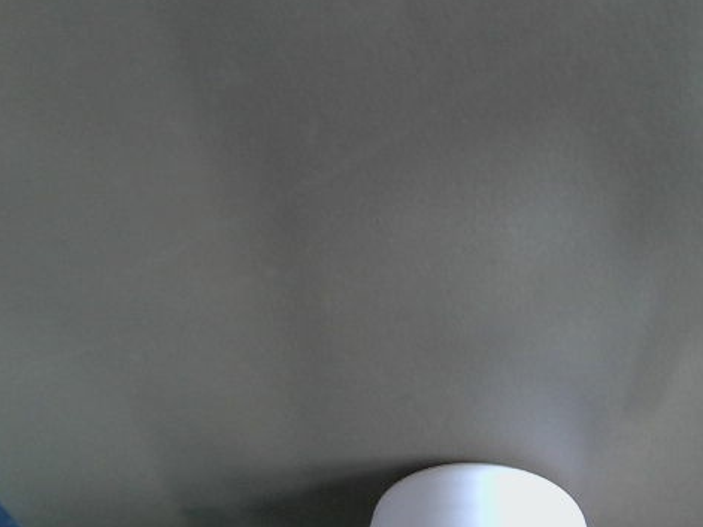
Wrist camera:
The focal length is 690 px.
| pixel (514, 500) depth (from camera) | 16.5 cm |
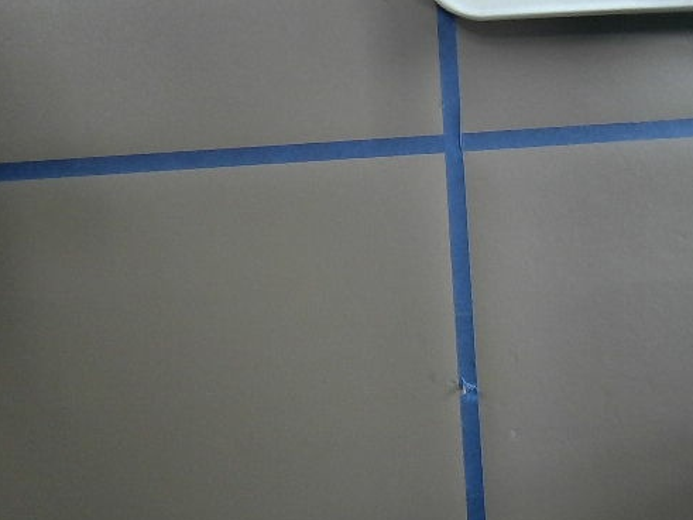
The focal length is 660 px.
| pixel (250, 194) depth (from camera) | 35.9 cm |
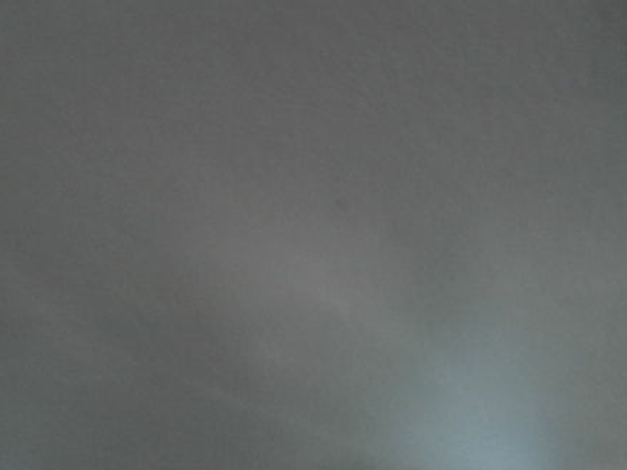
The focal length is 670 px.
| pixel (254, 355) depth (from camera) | 9.6 cm |
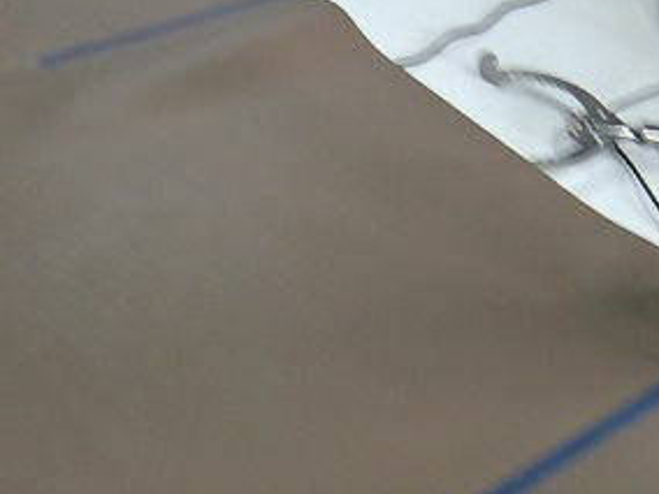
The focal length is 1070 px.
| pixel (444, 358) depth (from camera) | 50.6 cm |
